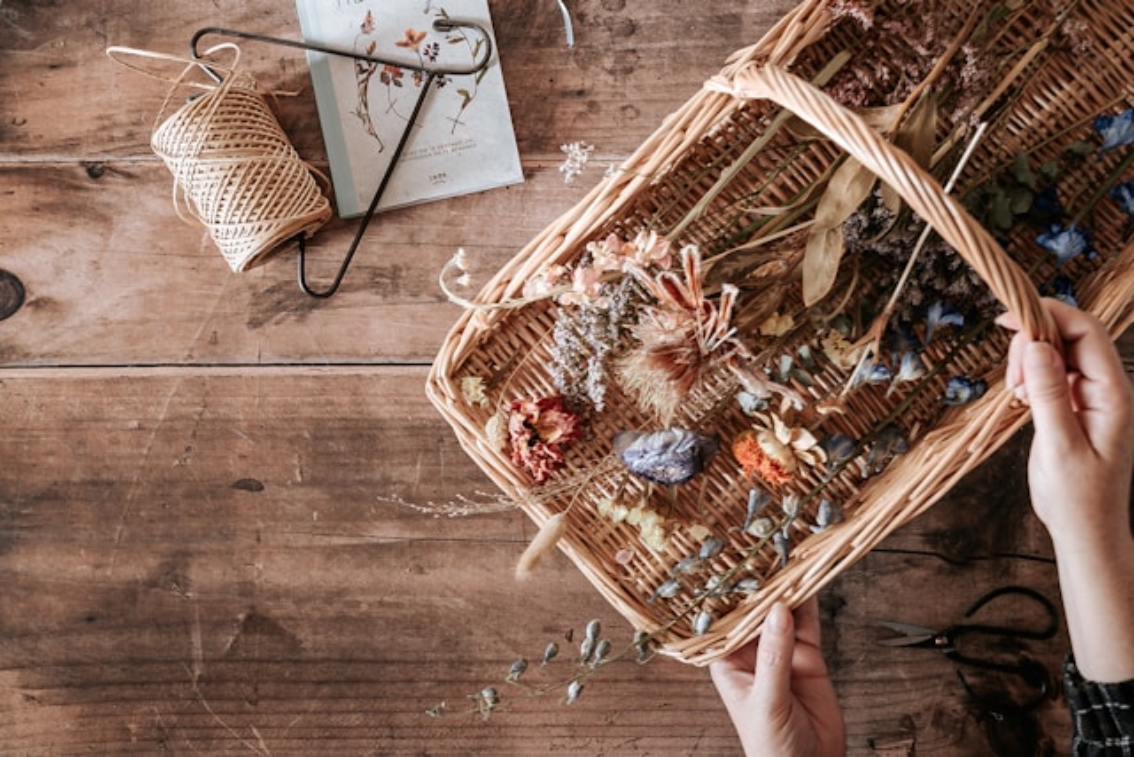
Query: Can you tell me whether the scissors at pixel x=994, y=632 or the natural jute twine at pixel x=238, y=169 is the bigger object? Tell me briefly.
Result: Larger one: the natural jute twine.
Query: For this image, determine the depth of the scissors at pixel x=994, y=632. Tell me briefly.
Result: Depth: 0.983 metres.
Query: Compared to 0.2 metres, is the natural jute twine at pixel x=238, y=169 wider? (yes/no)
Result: No
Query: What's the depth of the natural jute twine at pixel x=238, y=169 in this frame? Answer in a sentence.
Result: The depth is 0.928 metres.
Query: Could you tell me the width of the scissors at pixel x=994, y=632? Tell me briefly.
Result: Probably around 0.083 metres.
